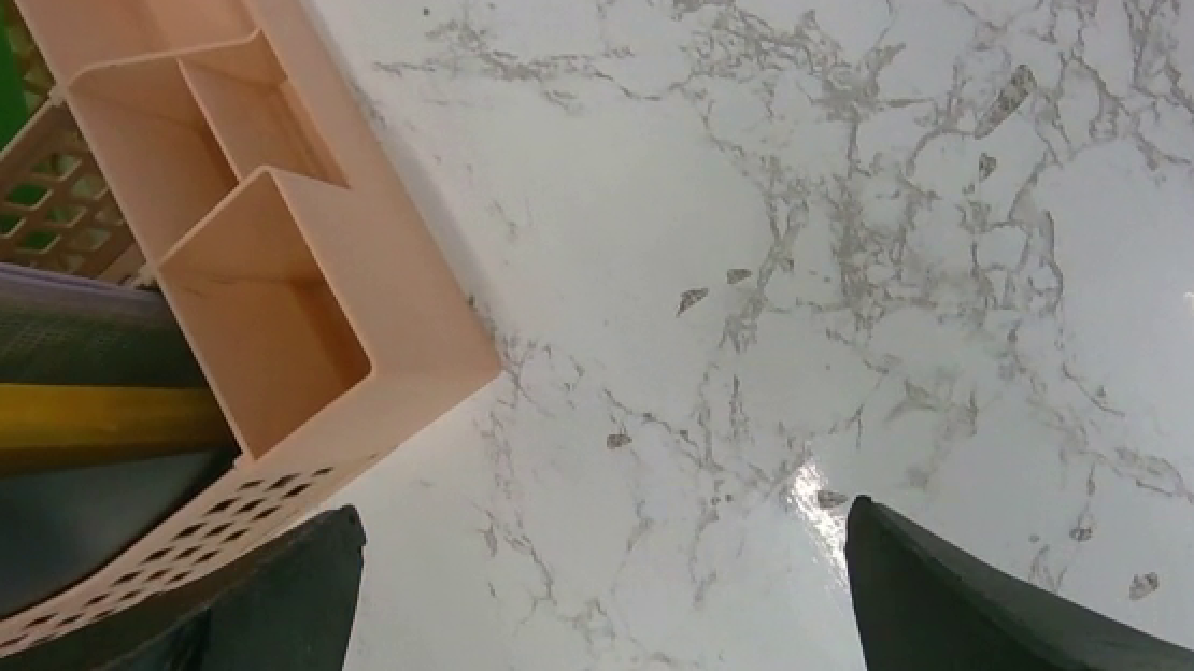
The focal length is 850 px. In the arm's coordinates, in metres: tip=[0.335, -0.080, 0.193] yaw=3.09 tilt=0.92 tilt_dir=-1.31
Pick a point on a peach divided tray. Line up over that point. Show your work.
Peach divided tray: at (199, 149)
Where the gripper would land: (786, 460)
Error right in the image ≈ -0.234 m
Error up in the image ≈ 0.129 m
Image right, in the arm's axes = (cos(yaw), sin(yaw)) = (cos(3.09), sin(3.09)) = (-0.999, 0.052)
Image up, in the arm's axes = (-sin(yaw), cos(yaw)) = (-0.052, -0.999)
Move = error right * image right + error up * image up = -0.234 * (-0.999, 0.052) + 0.129 * (-0.052, -0.999) = (0.227, -0.141) m
Target = tip + move = (0.335, -0.080) + (0.227, -0.141) = (0.562, -0.221) m
Distance to move = sqrt(0.227^2 + (-0.141)^2) = 0.267 m
Lined up already (within 0.02 m)? 0.267 >= 0.02, so no
